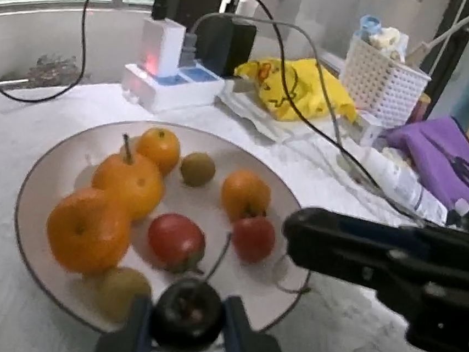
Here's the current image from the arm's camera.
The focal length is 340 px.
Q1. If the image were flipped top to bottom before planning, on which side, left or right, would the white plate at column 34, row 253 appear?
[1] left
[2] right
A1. [1] left

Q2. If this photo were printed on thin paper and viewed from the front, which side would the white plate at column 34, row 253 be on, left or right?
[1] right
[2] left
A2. [2] left

